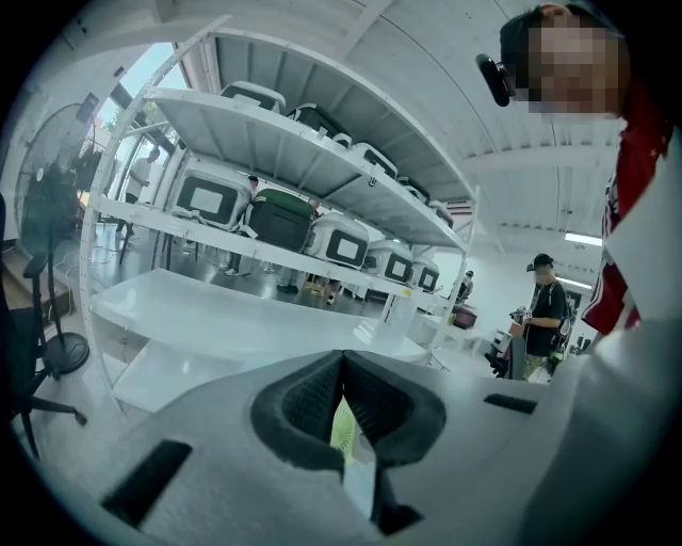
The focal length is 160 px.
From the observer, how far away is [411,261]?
3.361 feet

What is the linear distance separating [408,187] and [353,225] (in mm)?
328

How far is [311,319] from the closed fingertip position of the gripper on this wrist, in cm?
96.4

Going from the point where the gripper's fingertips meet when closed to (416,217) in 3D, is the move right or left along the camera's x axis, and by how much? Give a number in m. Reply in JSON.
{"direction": "right", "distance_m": 0.427}

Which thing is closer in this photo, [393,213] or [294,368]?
[294,368]

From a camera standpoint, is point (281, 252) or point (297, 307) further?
point (297, 307)

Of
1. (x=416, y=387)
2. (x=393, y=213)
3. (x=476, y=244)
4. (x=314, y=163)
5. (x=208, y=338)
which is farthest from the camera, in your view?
(x=476, y=244)

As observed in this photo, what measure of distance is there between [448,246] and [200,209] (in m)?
1.54

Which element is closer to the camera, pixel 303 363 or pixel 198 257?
pixel 303 363

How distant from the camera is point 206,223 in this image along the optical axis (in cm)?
50.2

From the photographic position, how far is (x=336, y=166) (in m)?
0.64

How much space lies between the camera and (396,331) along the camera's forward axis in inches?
52.61

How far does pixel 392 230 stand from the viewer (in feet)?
4.39

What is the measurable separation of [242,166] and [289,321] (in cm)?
101.1

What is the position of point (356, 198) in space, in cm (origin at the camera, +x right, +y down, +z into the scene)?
(10.4, -43.5, 91.9)

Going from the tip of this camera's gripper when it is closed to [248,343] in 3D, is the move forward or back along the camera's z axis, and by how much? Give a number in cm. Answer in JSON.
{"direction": "forward", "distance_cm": 43.5}

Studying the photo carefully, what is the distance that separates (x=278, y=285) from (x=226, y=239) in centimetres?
269.0

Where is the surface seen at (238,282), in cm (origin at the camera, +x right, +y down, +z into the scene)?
(-165.7, 18.6, 237.5)

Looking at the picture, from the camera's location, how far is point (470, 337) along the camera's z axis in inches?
52.99

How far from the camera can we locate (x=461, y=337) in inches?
52.56

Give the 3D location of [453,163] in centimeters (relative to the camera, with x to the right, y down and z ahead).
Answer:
(72.8, -68.5, 78.2)

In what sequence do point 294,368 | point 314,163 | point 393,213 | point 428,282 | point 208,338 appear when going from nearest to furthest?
point 294,368, point 208,338, point 314,163, point 393,213, point 428,282

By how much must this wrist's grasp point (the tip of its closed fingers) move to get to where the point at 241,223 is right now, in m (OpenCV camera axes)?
(-0.401, -0.244, 0.463)

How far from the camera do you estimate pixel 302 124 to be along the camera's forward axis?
0.42m

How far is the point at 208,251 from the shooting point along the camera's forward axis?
105.48 inches

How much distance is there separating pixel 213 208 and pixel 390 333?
1402 mm

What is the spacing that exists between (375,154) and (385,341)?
1.14 m
